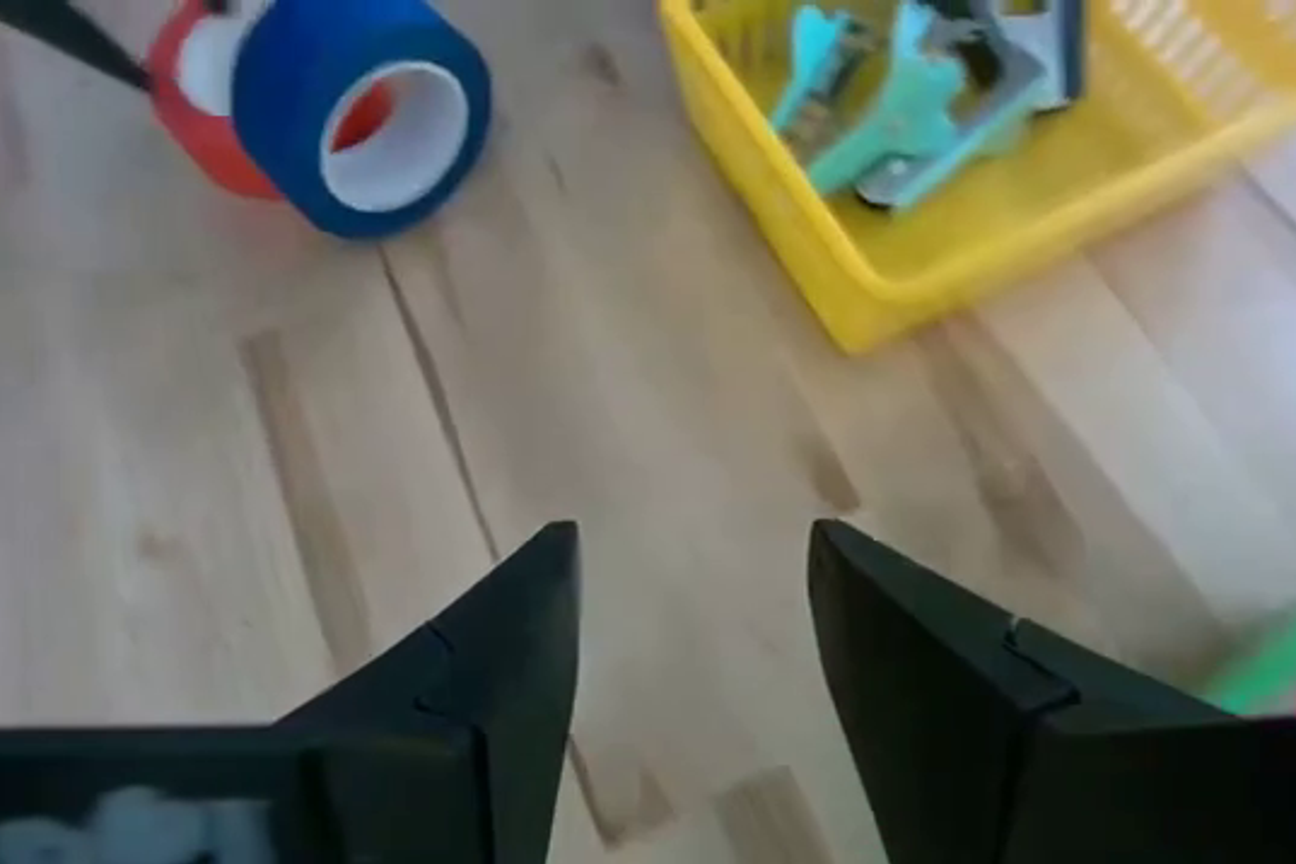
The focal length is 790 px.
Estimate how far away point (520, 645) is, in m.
0.072
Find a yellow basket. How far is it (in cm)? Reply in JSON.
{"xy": [1212, 71], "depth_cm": 21.4}
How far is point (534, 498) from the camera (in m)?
0.196
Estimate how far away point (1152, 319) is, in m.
0.204
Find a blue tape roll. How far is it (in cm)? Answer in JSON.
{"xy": [322, 47], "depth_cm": 17.2}
